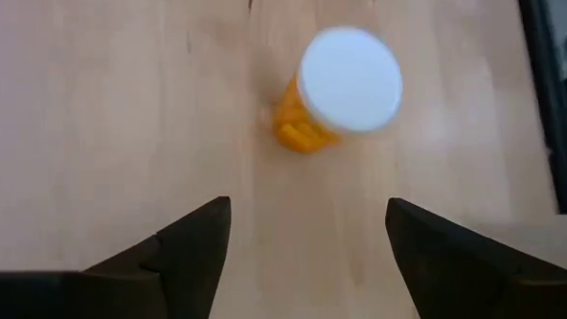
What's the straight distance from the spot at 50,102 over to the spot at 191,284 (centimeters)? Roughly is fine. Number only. 14
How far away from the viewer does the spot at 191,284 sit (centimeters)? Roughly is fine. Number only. 7
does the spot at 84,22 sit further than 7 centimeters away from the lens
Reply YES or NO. YES
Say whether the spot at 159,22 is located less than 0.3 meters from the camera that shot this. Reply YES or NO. YES
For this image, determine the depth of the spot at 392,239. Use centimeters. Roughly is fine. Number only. 10
